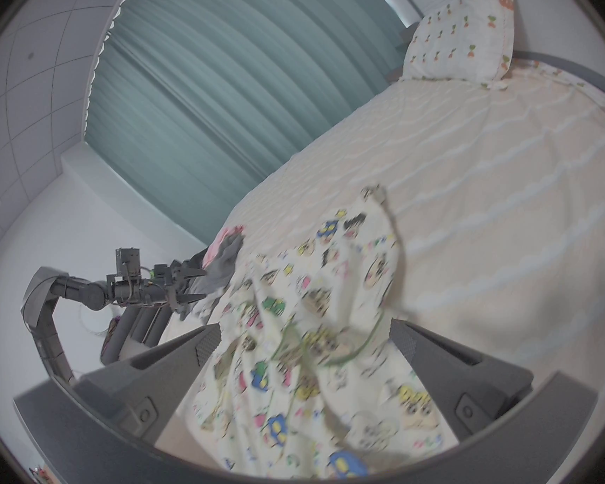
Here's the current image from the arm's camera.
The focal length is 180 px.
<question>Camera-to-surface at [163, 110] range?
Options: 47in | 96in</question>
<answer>47in</answer>
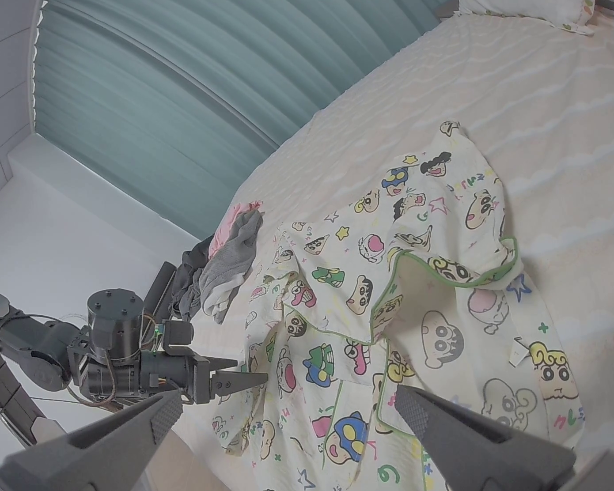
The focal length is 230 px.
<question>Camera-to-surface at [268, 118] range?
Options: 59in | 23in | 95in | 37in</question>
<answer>59in</answer>
